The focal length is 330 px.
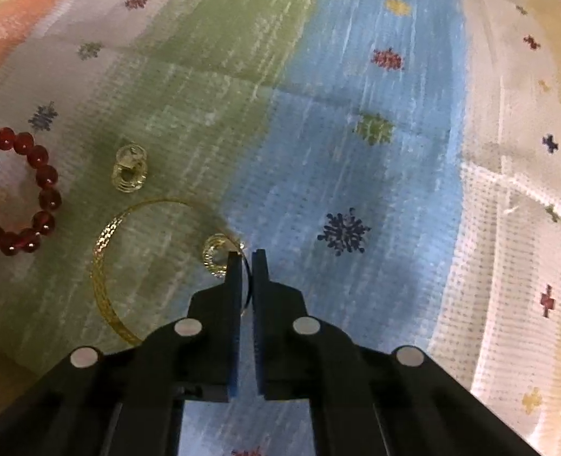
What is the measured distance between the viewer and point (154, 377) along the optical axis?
0.210 feet

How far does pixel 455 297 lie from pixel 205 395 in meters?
0.131

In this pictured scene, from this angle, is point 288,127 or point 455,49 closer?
point 288,127

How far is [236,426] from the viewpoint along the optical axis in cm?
12.7

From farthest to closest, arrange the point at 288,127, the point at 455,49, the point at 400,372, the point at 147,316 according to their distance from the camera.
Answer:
the point at 455,49, the point at 288,127, the point at 147,316, the point at 400,372

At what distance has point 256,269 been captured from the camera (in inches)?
4.54

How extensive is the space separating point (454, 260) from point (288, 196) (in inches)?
3.64

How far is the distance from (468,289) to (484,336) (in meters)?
0.028

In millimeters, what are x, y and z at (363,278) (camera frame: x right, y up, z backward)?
(38, -24, -150)

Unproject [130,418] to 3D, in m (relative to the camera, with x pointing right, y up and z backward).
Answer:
(-0.027, -0.038, -0.052)

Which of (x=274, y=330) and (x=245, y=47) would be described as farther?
(x=245, y=47)

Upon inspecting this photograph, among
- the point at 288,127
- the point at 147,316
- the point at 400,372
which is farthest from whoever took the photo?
the point at 288,127

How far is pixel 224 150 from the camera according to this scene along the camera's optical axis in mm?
164

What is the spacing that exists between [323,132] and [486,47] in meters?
0.175

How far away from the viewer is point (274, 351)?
3.13 inches

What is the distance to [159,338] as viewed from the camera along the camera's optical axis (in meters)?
0.076

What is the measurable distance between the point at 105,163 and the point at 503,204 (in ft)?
0.749

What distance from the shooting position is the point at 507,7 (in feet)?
0.750

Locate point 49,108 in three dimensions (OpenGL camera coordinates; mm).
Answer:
(-147, 72, -164)

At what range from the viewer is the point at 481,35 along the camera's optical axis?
20.5 cm

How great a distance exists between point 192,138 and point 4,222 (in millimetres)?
124

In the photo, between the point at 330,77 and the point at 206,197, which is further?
the point at 330,77

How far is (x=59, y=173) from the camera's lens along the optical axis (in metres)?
0.154
